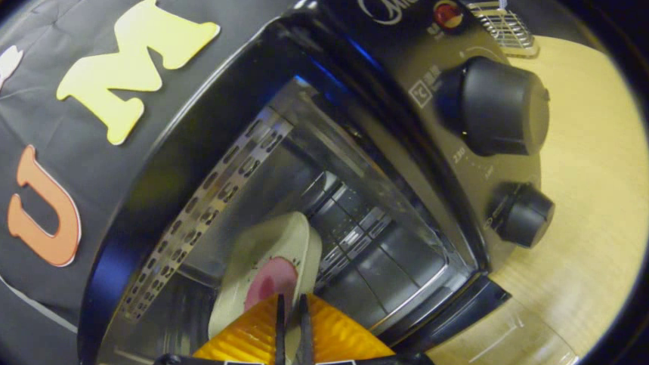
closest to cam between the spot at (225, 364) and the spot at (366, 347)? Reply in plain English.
Between the spot at (225, 364) and the spot at (366, 347), the one closer to the camera is the spot at (225, 364).
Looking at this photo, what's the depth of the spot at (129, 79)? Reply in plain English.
The distance between the lens and the spot at (129, 79) is 12.8 in.
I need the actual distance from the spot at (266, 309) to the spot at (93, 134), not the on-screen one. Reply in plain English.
The distance of the spot at (266, 309) from the spot at (93, 134) is about 20.7 in.
